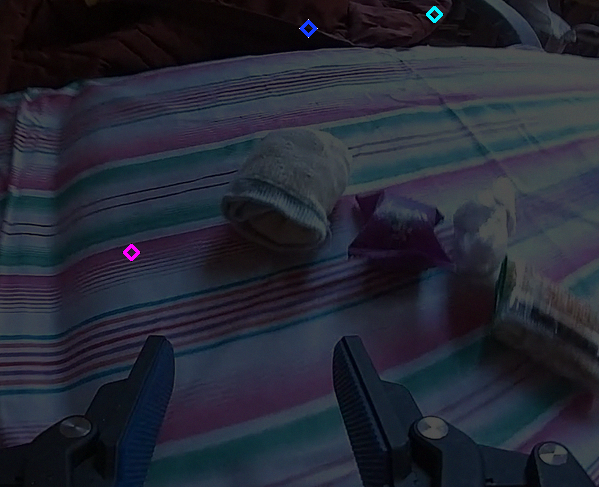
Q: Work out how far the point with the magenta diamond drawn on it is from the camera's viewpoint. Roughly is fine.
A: 22 centimeters
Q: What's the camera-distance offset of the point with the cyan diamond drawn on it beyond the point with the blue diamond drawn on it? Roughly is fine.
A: 12 centimeters
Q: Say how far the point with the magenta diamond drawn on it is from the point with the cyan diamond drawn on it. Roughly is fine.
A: 53 centimeters
